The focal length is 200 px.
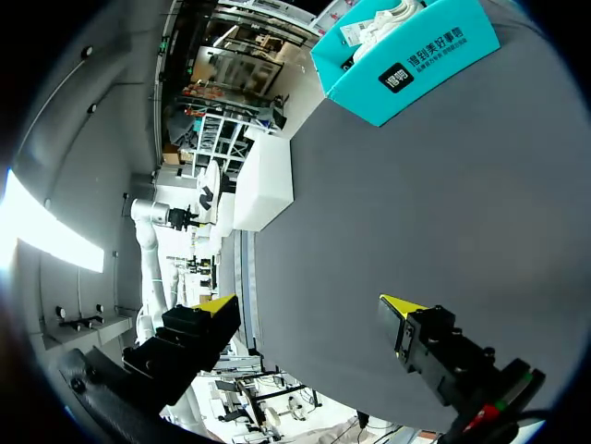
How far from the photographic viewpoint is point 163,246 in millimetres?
3694

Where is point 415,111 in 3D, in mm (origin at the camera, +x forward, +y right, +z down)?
(303, 217, -239)

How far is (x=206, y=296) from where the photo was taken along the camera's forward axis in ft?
12.300

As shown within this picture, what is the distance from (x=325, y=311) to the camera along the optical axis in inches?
19.37

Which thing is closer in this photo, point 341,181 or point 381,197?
point 381,197

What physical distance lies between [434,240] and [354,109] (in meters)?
0.297

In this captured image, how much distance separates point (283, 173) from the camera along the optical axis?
0.716 m

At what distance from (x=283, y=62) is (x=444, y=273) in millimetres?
5721

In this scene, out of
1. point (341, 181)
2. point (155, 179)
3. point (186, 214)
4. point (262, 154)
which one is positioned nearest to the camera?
point (341, 181)

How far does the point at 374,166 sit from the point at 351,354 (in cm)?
44.3

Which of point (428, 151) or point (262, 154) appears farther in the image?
point (262, 154)

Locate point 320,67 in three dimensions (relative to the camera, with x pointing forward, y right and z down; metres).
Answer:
(0.361, 0.029, -0.395)

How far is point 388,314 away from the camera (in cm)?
9.3

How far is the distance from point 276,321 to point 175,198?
4.890 m

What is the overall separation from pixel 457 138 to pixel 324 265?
0.437m

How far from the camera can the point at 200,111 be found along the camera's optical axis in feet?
8.287

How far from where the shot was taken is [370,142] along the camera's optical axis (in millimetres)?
410

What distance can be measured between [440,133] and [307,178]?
44.2 centimetres

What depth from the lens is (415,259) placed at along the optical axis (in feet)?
0.989

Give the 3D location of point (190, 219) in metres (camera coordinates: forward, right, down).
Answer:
(0.783, -0.552, -0.037)

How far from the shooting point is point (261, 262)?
36.86 inches

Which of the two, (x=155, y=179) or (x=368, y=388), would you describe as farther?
(x=155, y=179)

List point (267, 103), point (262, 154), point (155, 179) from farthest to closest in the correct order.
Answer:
point (155, 179), point (267, 103), point (262, 154)
